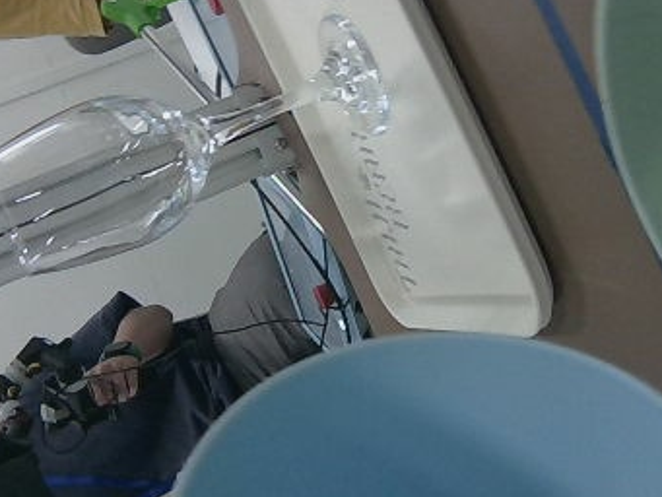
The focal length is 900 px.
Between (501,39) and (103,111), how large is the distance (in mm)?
203

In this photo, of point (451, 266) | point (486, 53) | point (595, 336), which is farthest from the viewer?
point (451, 266)

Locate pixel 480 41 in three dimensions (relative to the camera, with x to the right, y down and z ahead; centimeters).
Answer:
(6.0, -8.3, 35.7)

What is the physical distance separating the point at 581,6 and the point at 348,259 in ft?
1.312

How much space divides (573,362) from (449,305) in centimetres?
33.1

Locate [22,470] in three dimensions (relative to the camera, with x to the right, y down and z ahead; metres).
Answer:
(-0.393, 0.282, 1.202)

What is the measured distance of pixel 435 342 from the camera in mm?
194

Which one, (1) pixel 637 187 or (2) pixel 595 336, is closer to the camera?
(1) pixel 637 187

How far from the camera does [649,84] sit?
0.199m

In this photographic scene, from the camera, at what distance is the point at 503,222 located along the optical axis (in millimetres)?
384

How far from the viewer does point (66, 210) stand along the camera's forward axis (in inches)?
17.37

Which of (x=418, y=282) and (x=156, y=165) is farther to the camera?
(x=418, y=282)

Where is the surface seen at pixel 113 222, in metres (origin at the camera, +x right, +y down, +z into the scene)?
(-0.106, -0.013, 0.450)

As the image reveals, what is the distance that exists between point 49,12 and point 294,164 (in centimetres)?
90.6

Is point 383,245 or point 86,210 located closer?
point 86,210

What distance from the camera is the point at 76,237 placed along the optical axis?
1.469ft

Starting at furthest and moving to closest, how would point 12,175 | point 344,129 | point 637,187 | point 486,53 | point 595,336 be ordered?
point 344,129, point 12,175, point 595,336, point 486,53, point 637,187

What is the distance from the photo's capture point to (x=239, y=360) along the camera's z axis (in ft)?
5.276

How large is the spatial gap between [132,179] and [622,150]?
0.291 metres

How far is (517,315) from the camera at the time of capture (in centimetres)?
42.8

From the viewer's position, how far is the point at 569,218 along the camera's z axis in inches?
14.05

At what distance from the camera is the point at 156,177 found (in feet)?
1.470

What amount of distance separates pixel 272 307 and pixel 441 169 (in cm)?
103.8
